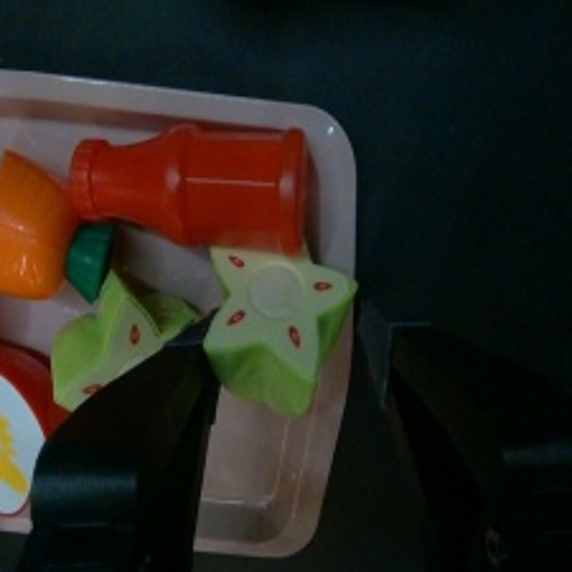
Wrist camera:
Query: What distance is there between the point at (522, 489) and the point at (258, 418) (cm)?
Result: They're about 10.9 cm apart.
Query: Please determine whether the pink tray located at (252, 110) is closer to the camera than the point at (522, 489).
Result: Nope.
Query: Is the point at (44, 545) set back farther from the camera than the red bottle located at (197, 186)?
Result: Nope.
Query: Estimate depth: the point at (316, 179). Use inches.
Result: Somewhere near 5.2 in.
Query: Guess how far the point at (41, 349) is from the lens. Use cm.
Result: Its depth is about 16.2 cm.
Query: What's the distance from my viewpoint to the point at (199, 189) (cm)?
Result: Approximately 11.9 cm.
